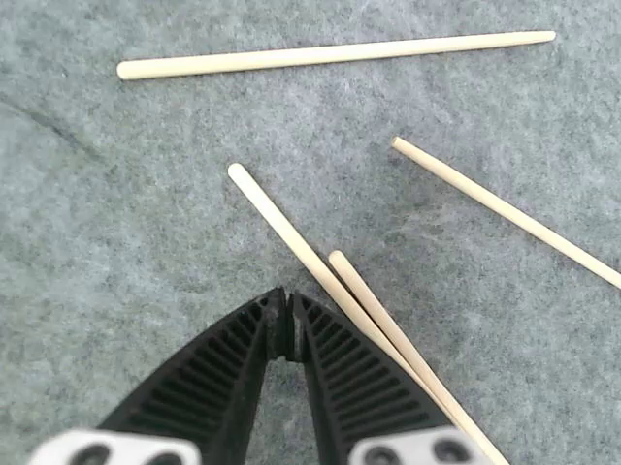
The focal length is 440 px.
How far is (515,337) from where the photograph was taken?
18.2cm

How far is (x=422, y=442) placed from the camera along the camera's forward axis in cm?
7.5

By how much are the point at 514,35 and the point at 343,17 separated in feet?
0.28

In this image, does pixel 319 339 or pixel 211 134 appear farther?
pixel 211 134

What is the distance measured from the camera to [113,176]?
13.9 cm

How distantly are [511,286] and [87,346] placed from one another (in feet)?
0.52

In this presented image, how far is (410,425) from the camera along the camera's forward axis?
0.08 meters

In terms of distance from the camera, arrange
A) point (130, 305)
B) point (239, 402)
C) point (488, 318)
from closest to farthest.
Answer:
point (239, 402) < point (130, 305) < point (488, 318)

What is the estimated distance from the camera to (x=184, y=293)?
140mm

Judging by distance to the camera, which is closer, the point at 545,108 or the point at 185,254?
the point at 185,254

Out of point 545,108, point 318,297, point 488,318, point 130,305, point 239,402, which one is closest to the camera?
point 239,402

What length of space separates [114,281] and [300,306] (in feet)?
0.19

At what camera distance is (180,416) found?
8.5 centimetres

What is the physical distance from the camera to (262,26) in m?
0.17

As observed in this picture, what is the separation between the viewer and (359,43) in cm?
17.9

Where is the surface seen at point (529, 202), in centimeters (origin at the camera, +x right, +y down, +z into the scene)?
(9.3, -1.3, 19.5)

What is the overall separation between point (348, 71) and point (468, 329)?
0.11 metres

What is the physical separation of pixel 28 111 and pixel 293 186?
86 mm

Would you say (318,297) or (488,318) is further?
(488,318)

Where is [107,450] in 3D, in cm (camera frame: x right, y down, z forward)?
(-3.5, 3.5, 7.1)

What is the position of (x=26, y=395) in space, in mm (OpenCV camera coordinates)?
(-82, 45, 122)

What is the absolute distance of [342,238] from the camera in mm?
163

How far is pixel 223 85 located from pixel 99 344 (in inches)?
3.73
